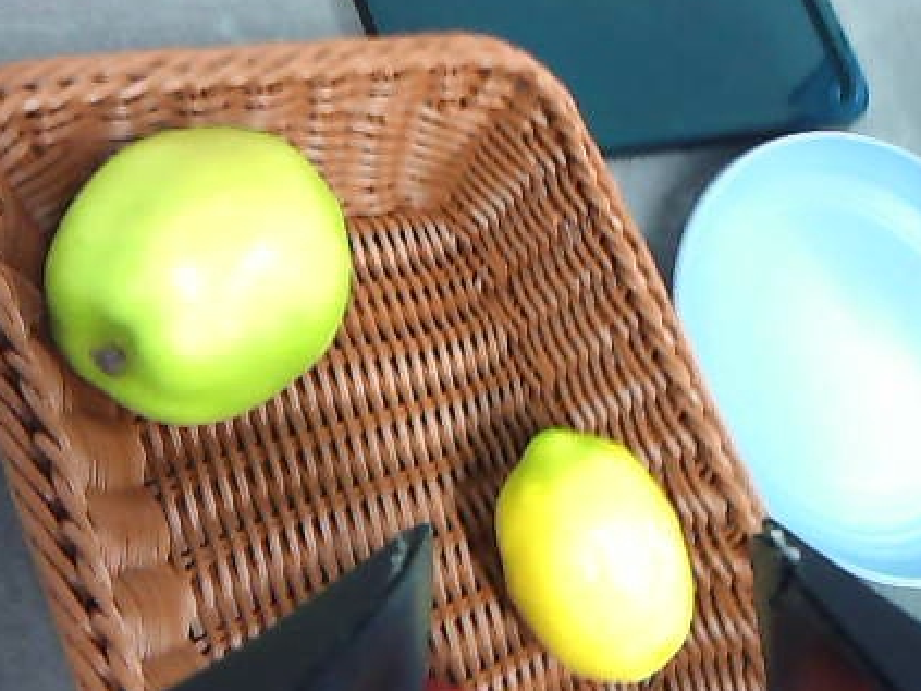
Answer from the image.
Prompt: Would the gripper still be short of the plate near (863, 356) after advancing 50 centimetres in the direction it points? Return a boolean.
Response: False

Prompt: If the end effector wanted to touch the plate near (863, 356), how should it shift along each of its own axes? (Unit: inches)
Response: Go 4.9 inches right, 3.6 inches down and 12.6 inches forward.

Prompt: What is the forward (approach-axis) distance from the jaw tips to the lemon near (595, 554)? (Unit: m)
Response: Around 0.126 metres forward.

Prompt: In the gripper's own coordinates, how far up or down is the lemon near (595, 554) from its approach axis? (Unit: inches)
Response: Go 3.1 inches down.

